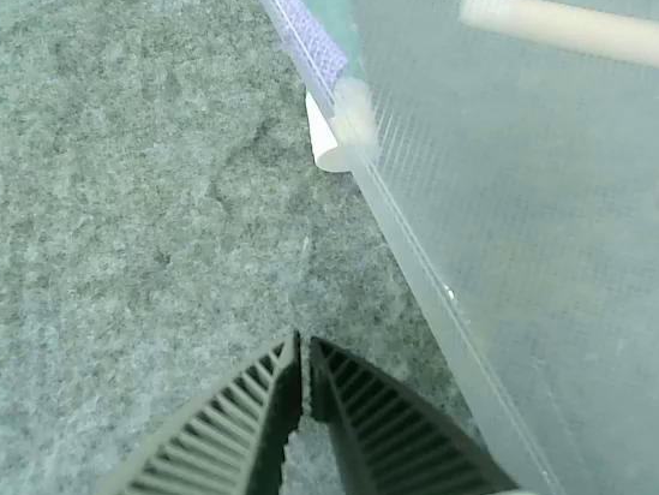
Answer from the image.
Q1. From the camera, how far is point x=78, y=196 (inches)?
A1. 7.0

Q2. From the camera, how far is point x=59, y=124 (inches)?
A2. 7.3

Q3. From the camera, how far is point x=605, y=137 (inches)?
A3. 6.5

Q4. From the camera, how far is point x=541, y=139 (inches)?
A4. 6.5

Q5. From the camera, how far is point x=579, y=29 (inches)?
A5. 6.9

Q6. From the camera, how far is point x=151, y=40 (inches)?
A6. 7.6

